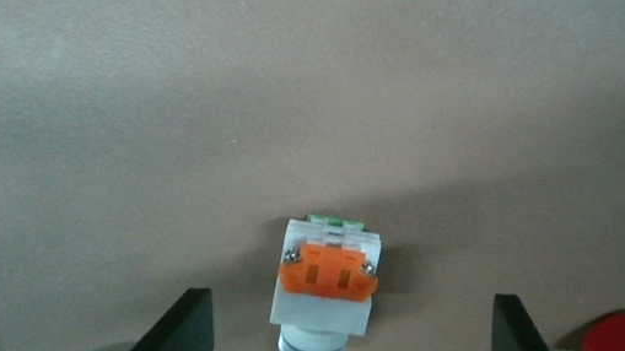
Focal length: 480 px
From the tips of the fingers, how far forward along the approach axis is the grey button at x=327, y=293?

0.8 cm

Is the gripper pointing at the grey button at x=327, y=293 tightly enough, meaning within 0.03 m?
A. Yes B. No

A. Yes

